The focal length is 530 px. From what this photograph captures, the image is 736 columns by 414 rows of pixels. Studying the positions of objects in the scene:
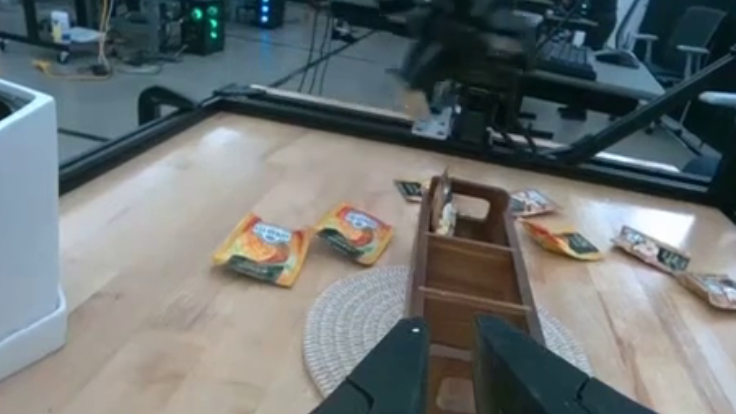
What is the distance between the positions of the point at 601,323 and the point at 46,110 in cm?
40.6

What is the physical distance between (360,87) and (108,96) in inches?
56.67

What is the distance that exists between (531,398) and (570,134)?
896 mm

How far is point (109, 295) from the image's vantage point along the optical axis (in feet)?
1.206

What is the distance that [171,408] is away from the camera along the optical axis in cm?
28.8

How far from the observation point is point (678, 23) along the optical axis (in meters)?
3.184

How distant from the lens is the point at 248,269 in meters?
0.412

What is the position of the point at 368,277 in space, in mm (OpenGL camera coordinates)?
(1, -59, -433)

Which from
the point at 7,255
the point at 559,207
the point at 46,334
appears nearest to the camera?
the point at 7,255

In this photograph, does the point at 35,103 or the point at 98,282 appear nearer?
the point at 35,103

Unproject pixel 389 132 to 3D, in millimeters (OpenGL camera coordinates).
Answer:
(32, 102, -741)

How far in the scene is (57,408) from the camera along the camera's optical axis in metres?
0.279

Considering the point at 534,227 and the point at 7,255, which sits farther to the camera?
the point at 534,227

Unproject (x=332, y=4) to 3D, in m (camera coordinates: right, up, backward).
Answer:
(-0.076, 0.451, -1.209)

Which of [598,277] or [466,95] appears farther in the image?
[466,95]

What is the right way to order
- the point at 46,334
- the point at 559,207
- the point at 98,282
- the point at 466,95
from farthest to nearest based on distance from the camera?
1. the point at 466,95
2. the point at 559,207
3. the point at 98,282
4. the point at 46,334

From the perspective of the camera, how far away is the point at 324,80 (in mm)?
3314

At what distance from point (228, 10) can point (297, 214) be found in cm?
377.2

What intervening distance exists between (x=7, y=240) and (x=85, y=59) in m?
3.920

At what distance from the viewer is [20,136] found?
0.867ft

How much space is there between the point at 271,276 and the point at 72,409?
164 millimetres

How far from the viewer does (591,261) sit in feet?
1.674

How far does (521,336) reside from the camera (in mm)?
90
